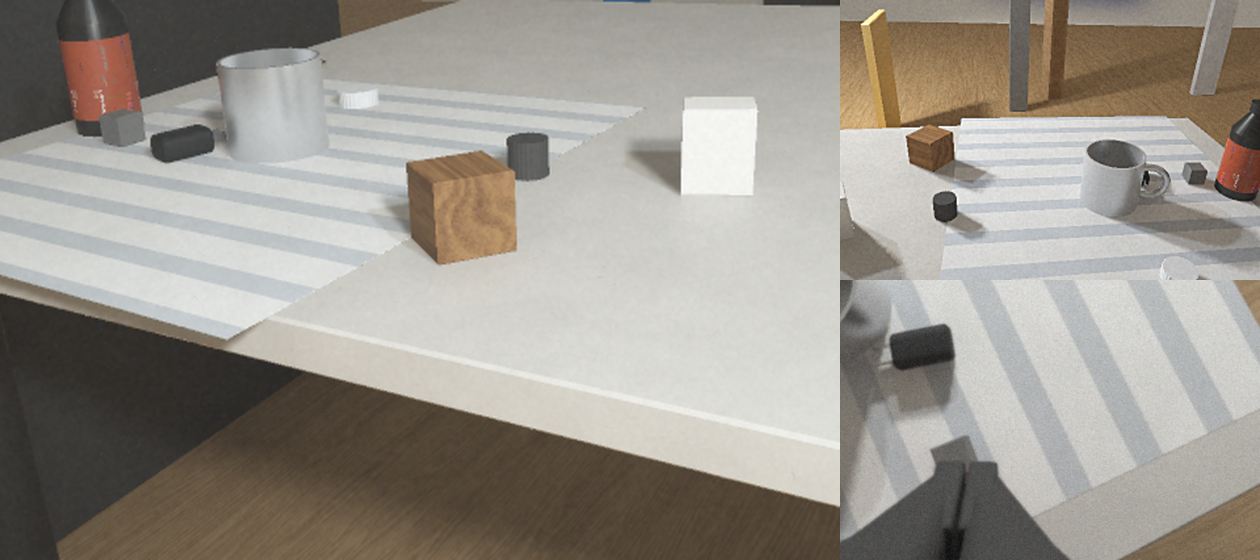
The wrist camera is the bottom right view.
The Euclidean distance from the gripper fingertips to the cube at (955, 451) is 247 mm.
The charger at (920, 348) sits 392 mm from the camera.
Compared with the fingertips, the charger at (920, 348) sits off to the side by 58 mm to the left.
